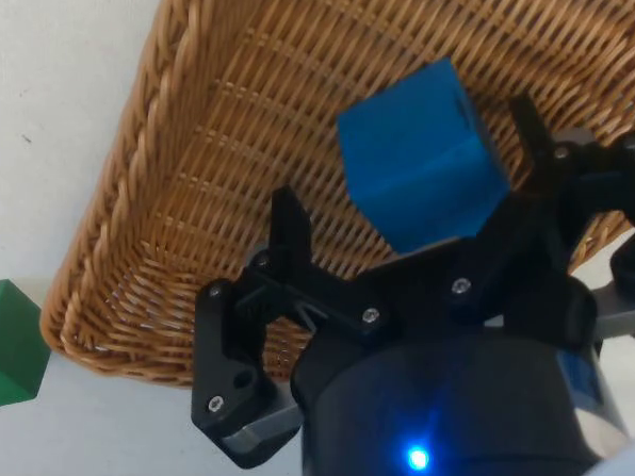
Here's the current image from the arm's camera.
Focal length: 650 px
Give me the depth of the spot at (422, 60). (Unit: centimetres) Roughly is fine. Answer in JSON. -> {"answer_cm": 26}
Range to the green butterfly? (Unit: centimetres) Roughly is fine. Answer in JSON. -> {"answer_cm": null}
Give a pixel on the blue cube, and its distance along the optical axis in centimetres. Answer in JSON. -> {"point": [420, 169], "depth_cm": 22}
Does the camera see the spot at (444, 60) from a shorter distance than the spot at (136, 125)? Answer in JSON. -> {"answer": false}
